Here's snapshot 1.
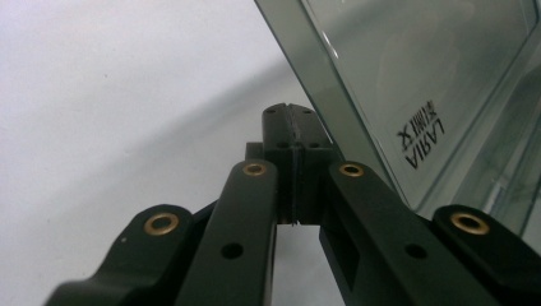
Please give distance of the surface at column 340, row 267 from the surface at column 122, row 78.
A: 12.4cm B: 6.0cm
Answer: A
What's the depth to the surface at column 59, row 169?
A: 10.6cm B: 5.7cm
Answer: A
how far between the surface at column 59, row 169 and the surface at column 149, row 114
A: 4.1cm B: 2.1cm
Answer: A
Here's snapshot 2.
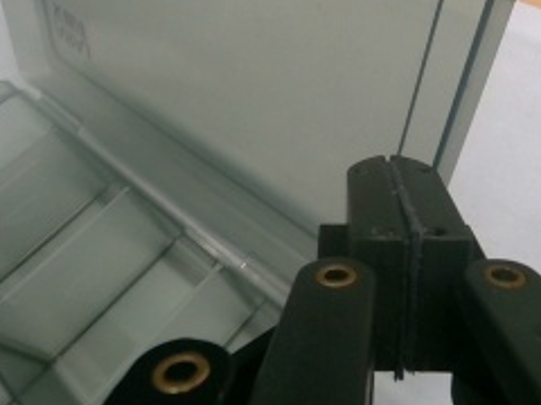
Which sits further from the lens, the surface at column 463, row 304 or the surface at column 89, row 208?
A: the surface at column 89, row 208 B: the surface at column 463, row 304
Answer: A
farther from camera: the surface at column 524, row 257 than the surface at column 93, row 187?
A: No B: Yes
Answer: A
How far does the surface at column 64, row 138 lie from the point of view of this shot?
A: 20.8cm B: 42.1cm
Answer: A
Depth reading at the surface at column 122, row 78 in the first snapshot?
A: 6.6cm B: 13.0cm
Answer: B
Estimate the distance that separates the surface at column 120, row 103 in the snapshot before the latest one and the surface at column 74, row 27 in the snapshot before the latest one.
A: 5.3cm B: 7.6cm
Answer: A
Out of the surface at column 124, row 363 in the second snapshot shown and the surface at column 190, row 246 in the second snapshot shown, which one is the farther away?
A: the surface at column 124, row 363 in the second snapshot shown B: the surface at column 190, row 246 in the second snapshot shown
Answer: B
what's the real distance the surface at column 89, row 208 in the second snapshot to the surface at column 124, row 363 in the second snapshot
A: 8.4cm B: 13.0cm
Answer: A
